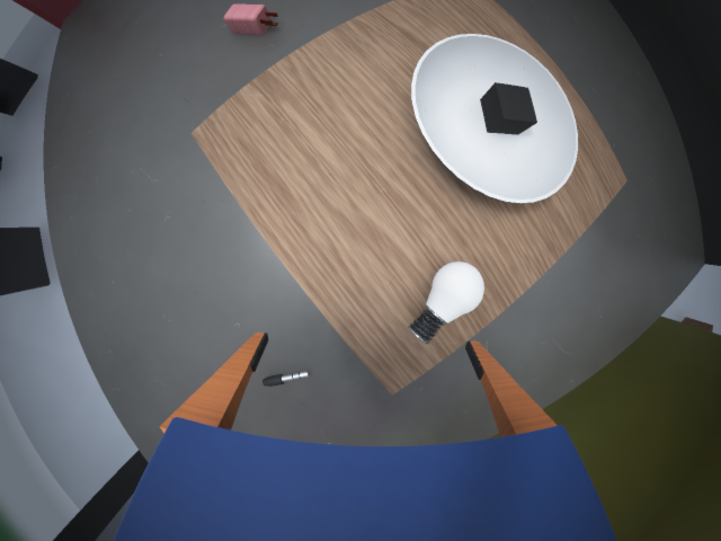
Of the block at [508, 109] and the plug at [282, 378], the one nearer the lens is the block.
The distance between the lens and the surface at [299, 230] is 0.259 m.
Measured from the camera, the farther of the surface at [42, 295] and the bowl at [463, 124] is the surface at [42, 295].
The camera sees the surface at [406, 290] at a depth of 0.265 m.
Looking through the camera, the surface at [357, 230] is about 0.259 m away.
